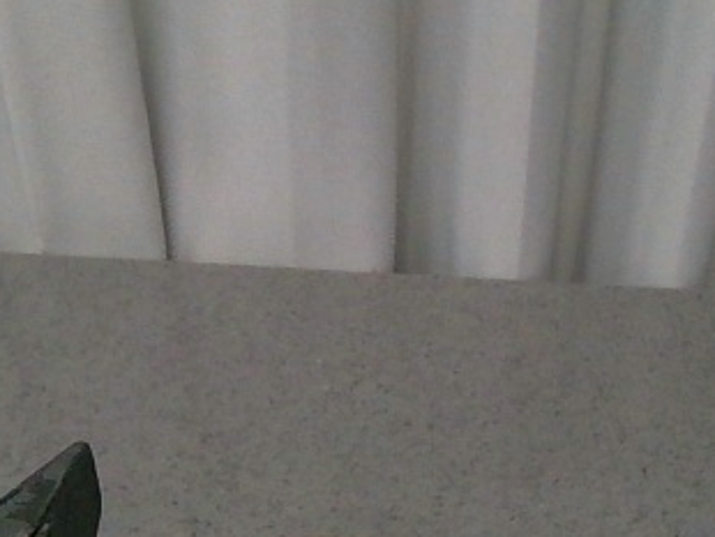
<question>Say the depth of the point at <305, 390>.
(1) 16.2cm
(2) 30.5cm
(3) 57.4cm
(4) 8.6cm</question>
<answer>(3)</answer>
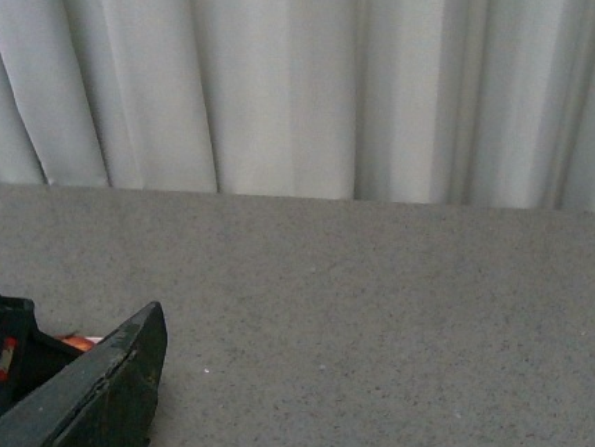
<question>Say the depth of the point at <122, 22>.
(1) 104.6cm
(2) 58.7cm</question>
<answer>(2)</answer>
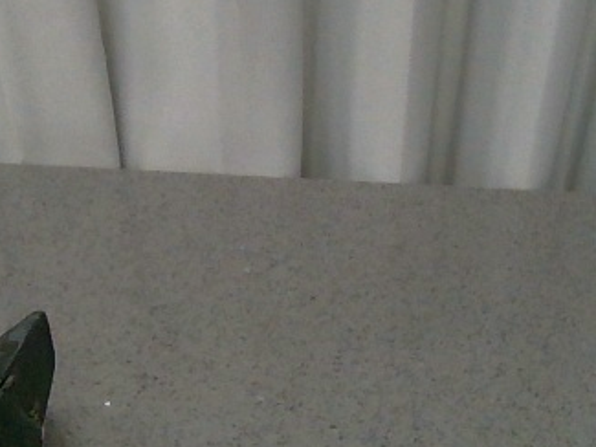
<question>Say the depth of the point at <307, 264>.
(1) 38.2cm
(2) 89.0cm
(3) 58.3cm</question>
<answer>(3)</answer>
